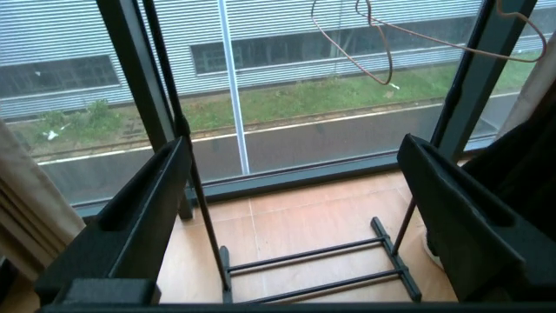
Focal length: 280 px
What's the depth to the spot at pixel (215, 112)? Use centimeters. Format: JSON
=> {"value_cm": 127.9}
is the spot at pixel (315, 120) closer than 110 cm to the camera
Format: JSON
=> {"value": false}
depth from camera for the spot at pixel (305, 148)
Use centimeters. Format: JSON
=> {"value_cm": 153.9}
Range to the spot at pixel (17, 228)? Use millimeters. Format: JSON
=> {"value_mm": 1037}
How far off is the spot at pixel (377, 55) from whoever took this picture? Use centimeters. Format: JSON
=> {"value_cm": 129.2}
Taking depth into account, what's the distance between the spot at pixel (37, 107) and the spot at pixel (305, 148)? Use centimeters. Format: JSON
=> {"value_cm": 117.7}
